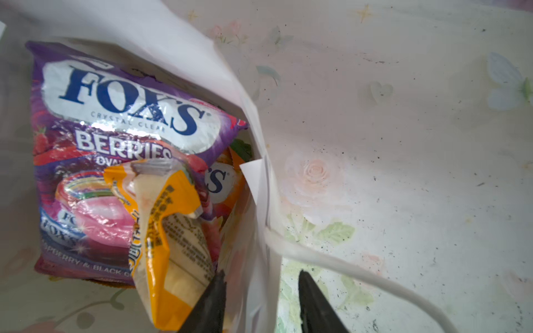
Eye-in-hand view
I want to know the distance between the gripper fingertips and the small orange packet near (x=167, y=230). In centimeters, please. It's 5.2 centimeters.
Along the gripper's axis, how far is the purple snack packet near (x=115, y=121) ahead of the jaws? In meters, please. 0.041 meters in the pointing direction.
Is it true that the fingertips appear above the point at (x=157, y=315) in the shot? Yes.
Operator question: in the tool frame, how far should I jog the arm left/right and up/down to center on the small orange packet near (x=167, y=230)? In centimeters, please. The gripper should go 4.5 centimeters left and 2.4 centimeters up.
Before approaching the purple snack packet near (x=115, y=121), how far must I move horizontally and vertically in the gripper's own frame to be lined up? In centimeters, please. In the gripper's own frame, pointing the fingers straight at the purple snack packet near (x=115, y=121) calls for a shift of 7.7 centimeters left and 6.7 centimeters up.
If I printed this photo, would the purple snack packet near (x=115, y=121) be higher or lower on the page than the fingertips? The purple snack packet near (x=115, y=121) is higher in the photo.
